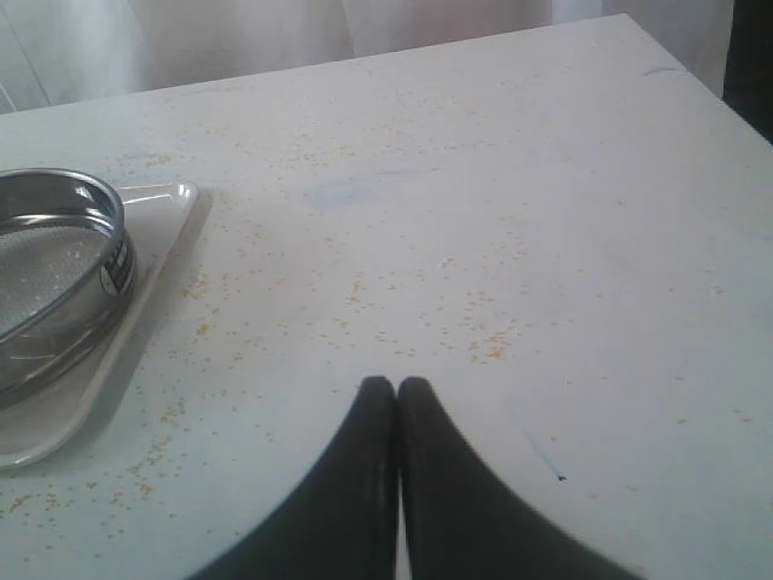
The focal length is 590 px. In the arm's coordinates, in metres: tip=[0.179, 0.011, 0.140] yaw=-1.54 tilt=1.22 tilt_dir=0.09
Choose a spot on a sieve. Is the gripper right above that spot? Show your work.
Sieve: at (65, 244)
Going straight down, the gripper lands: below the image
Offset right in the image ≈ -0.258 m
Offset up in the image ≈ 0.279 m
Image right, in the arm's axes = (cos(yaw), sin(yaw)) = (cos(-1.54), sin(-1.54)) = (0.031, -1.000)
Image up, in the arm's axes = (-sin(yaw), cos(yaw)) = (1.000, 0.031)
Move = offset right × image right + offset up × image up = -0.258 × (0.031, -1.000) + 0.279 × (1.000, 0.031) = (0.271, 0.267) m
New position = tip + move = (0.179, 0.011) + (0.271, 0.267) = (0.450, 0.278) m
Length of the move = √(0.271² + 0.267²) = 0.380 m
Lined up (within 0.02 m)? 0.380 ≥ 0.02, so no
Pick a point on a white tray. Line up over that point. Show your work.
White tray: at (39, 423)
Going straight down, the gripper lands: below the image
Offset right in the image ≈ -0.208 m
Offset up in the image ≈ 0.122 m
Image right, in the arm's axes = (cos(yaw), sin(yaw)) = (cos(-1.54), sin(-1.54)) = (0.031, -1.000)
Image up, in the arm's axes = (-sin(yaw), cos(yaw)) = (1.000, 0.031)
Move = offset right × image right + offset up × image up = -0.208 × (0.031, -1.000) + 0.122 × (1.000, 0.031) = (0.116, 0.212) m
New position = tip + move = (0.179, 0.011) + (0.116, 0.212) = (0.295, 0.223) m
Length of the move = √(0.116² + 0.212²) = 0.242 m
Lined up before moving (within 0.02 m)? 0.242 ≥ 0.02, so no
